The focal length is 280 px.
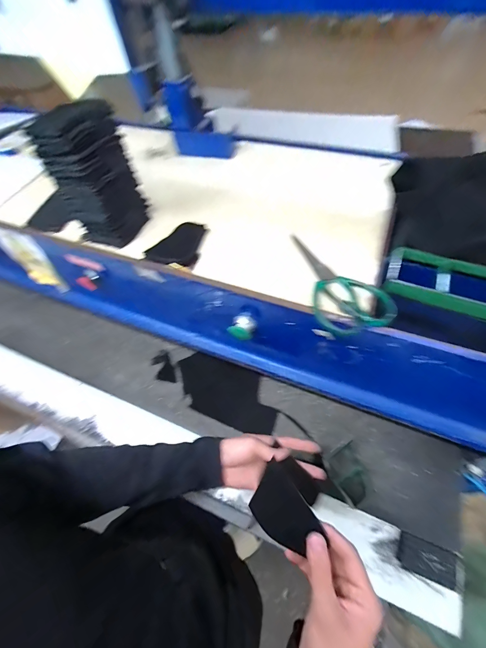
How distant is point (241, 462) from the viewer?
16.20 inches

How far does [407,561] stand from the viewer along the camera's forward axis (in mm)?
499

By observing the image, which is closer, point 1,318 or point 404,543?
point 404,543

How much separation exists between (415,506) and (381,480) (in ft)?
0.23

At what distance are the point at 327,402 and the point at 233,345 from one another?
0.845 ft

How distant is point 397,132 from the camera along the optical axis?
4.937 ft

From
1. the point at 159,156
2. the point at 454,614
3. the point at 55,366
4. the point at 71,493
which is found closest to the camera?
the point at 71,493

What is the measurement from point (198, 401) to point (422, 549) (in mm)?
508

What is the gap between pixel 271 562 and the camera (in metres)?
1.11

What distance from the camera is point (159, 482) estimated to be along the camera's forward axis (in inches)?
15.77

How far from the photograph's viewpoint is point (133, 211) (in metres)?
0.47

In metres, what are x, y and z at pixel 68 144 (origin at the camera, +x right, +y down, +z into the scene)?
(-0.222, -0.228, 0.352)

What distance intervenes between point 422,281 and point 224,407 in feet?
1.55

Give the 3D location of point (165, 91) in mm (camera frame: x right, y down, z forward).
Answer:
(-157, -471, 560)

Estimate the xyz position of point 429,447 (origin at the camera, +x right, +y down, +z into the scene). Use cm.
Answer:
(37.6, 24.9, 55.9)

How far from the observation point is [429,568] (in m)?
0.49

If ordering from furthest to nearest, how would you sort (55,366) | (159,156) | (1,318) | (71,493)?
(1,318) → (55,366) → (159,156) → (71,493)

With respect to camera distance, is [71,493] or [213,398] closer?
[71,493]

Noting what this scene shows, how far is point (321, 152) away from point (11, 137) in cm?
74.4

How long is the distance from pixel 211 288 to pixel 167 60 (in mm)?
466

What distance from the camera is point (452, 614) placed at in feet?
1.50

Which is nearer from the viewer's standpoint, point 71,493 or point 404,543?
point 71,493

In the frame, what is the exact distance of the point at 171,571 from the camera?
1.254 feet
